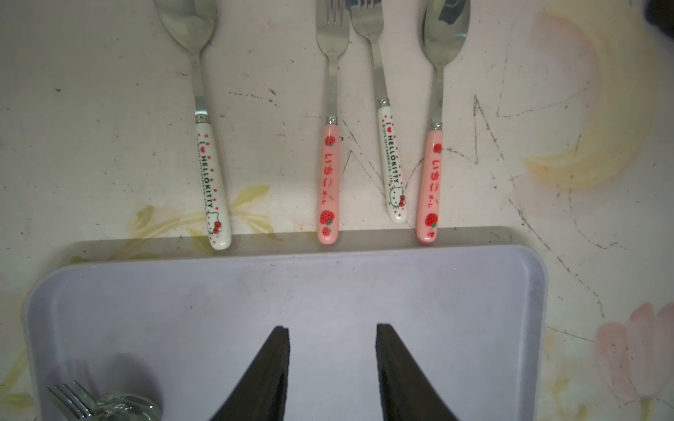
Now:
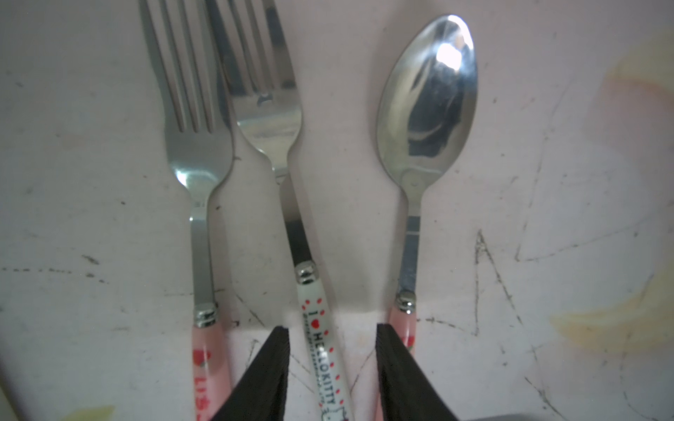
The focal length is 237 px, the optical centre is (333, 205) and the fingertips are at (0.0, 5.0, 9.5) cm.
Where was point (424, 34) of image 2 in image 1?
out of view
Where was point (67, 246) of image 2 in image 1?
[262, 83]
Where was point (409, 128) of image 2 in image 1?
[439, 20]
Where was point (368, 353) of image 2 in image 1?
[413, 167]
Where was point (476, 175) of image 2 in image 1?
[472, 62]
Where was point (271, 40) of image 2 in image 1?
out of view
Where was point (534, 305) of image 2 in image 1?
[510, 147]
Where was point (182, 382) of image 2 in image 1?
[308, 174]
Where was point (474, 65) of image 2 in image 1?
out of view
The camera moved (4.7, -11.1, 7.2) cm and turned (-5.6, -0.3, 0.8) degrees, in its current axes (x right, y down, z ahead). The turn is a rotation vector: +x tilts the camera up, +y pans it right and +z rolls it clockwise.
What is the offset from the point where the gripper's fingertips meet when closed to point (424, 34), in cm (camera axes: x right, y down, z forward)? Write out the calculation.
Same point in image 1: out of view, so can't triangulate
Depth ≈ 8.0 cm
Right of the camera ≈ 3.1 cm
Down from the camera ≈ -5.4 cm
From the fingertips = (right, down, depth) - fingertips = (3.1, -5.4, 8.0) - (0.0, 5.0, 9.5) = (3.1, -10.4, -1.5) cm
If I closed now, would that point be between the fingertips? no
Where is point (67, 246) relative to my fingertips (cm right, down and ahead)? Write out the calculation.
Same point in image 1: (262, 83)
Lens distortion: small, but non-square pixels can throw off triangulation
Depth ≈ 8.7 cm
Right of the camera = (x - centre x) × depth / focal length = (67 - 333) × 8.7 / 237 = -9.8 cm
Down from the camera = (y - centre y) × depth / focal length = (246 - 205) × 8.7 / 237 = 1.5 cm
From the fingertips = (right, down, depth) - fingertips = (-9.8, 1.5, 8.7) - (0.0, 5.0, 9.5) = (-9.8, -3.5, -0.8) cm
If I closed now, would that point be between the fingertips? no
